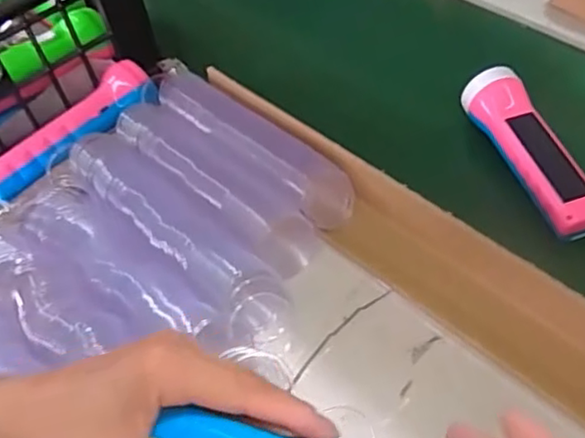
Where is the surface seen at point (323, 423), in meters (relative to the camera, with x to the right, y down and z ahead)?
(0.014, 0.086, 0.268)

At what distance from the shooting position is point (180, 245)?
0.46 metres

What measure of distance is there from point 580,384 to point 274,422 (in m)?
0.23

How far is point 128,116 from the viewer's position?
21.45 inches

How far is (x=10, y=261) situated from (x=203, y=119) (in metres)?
0.18

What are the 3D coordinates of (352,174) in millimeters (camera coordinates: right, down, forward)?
(47, -34, 479)

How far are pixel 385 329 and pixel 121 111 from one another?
29.1cm

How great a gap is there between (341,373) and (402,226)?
11.3cm

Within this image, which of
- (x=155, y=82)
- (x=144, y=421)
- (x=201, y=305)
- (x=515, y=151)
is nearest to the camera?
(x=144, y=421)

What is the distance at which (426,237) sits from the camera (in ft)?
1.45

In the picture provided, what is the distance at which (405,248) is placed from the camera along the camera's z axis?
45.2 cm

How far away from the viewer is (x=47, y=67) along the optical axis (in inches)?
21.68

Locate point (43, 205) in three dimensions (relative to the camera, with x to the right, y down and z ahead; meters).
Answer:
(-0.186, -0.011, 0.501)

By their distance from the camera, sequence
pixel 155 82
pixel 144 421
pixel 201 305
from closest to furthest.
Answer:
pixel 144 421, pixel 201 305, pixel 155 82

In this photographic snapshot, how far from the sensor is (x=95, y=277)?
454 mm

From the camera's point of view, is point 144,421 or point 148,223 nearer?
point 144,421

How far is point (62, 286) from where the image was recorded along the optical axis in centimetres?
45.4

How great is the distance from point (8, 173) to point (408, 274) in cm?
32.4

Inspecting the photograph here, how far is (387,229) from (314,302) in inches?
2.98

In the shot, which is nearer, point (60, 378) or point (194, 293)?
point (60, 378)

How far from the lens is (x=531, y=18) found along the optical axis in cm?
65.8

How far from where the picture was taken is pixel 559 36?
63.9cm
